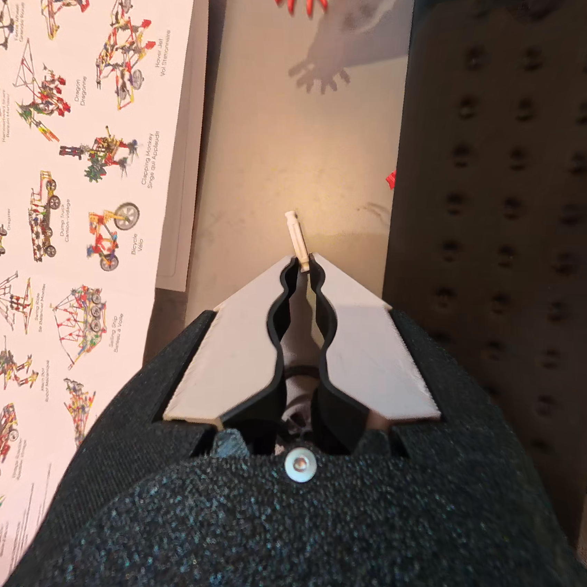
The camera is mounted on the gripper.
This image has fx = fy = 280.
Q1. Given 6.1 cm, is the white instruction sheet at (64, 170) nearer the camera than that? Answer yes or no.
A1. no

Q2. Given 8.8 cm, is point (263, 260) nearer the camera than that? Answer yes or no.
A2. no

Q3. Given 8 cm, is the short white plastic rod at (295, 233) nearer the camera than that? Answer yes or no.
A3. no

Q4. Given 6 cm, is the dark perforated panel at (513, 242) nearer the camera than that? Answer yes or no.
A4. no

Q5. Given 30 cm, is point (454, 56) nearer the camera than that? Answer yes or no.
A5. yes

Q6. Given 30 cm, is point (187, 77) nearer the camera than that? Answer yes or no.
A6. yes

